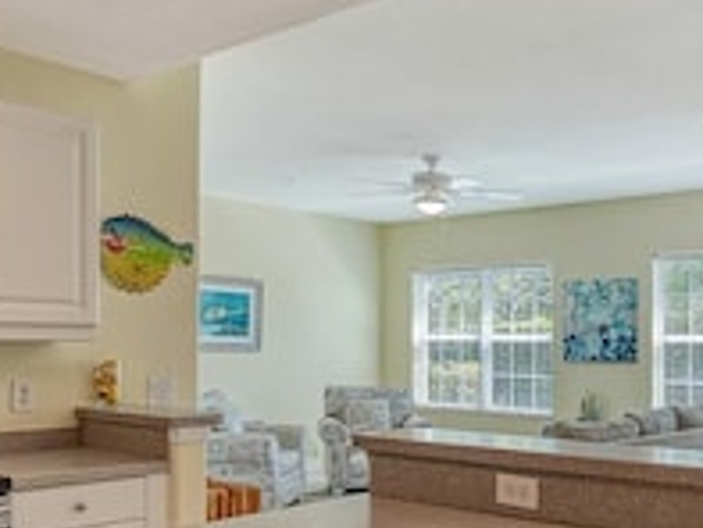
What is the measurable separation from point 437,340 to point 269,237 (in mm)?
2007

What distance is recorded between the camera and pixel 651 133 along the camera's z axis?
5151 mm

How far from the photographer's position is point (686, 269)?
724cm

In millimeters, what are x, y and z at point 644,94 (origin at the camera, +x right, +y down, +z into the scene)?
(1483, -837, 4348)

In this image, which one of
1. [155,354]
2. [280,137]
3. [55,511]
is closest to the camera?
[55,511]

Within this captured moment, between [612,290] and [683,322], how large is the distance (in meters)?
0.71

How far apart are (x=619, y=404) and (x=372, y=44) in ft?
15.9

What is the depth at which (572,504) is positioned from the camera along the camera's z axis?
74.6 inches

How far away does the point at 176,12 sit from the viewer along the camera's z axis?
3005mm

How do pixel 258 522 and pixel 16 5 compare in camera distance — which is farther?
pixel 16 5

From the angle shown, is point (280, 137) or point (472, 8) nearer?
point (472, 8)

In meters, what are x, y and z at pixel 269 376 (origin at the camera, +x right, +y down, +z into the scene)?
(-0.68, 1.07, 8.44)

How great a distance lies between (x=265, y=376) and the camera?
8417 mm

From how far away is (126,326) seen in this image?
3800 mm

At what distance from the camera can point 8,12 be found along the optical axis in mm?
3124

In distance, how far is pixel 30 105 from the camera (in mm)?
3538

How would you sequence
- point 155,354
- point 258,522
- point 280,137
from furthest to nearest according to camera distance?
point 280,137 → point 155,354 → point 258,522

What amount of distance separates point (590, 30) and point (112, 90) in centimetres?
192

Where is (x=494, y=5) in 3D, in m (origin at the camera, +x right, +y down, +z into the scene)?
(0.55, -0.94, 3.32)

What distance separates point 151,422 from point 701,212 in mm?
5402

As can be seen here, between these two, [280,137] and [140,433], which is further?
[280,137]

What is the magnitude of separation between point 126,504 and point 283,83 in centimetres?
222

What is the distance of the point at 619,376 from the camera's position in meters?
7.53
